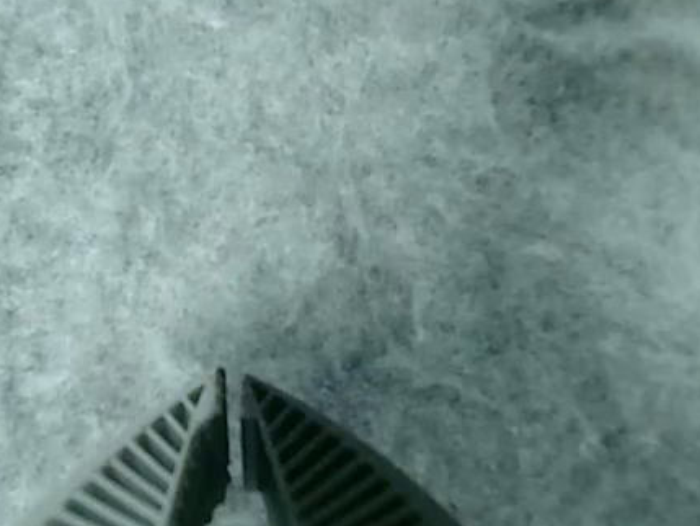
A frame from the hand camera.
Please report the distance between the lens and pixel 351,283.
approximately 148 mm
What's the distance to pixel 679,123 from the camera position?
approximately 146 mm
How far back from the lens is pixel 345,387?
approximately 143 mm
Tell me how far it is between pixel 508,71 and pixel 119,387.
approximately 101 mm
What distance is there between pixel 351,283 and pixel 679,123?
approximately 69 mm
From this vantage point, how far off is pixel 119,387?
approximately 139 mm
